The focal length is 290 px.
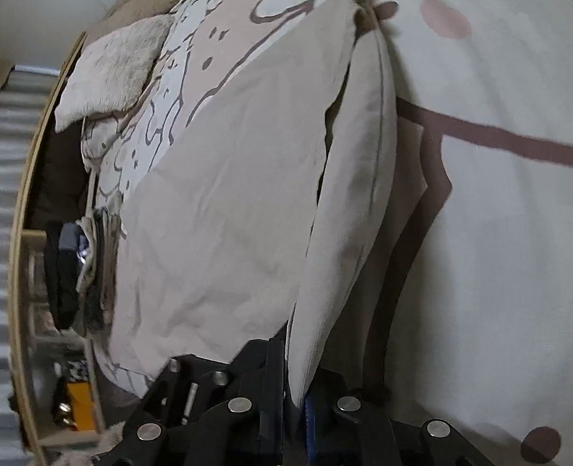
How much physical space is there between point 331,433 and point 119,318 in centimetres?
55.2

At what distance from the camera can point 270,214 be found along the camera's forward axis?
0.681 ft

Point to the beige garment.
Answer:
(216, 195)

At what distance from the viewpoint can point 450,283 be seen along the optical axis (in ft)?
0.359

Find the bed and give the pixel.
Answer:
[523,91]

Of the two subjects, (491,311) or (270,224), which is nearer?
(491,311)

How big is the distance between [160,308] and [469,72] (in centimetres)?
39.0

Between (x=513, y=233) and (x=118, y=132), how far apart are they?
3.131ft

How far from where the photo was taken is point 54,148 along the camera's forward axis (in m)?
0.797

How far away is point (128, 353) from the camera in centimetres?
42.4

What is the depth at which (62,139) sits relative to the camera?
821 mm

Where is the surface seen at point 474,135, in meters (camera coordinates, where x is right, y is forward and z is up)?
(0.088, 0.111, 0.049)

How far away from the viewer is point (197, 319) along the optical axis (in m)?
0.263

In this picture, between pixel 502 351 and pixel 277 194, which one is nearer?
pixel 502 351

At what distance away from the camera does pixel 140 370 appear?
37.8cm

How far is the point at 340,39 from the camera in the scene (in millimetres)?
175

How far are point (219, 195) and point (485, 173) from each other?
0.722 ft

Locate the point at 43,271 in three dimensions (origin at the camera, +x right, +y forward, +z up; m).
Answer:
(-0.849, 0.743, -0.099)

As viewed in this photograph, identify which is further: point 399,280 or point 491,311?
point 399,280
